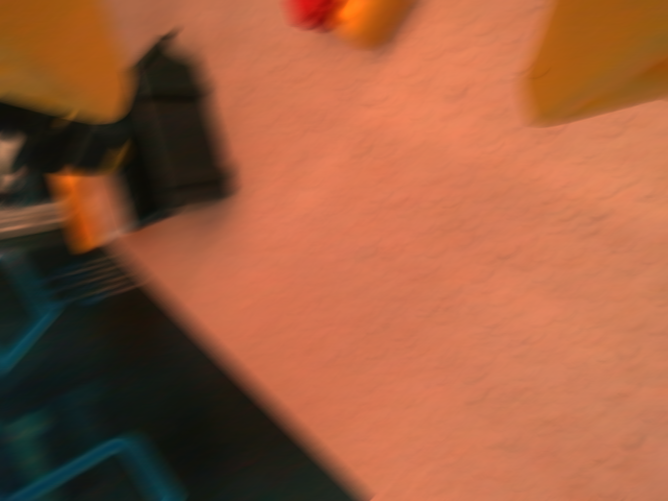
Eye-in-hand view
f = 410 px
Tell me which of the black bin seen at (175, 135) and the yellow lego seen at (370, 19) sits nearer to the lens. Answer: the yellow lego
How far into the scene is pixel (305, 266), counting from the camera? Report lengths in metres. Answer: 0.397 m
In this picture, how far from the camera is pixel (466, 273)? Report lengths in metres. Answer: 0.282 m
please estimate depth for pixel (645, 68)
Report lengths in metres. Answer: 0.066 m
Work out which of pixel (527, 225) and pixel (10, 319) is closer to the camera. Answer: pixel (527, 225)
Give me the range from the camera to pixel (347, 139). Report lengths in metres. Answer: 0.321 m
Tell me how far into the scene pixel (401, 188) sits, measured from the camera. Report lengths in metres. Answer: 0.300 m
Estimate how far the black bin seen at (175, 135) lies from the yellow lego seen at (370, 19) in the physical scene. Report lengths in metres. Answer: 0.231 m
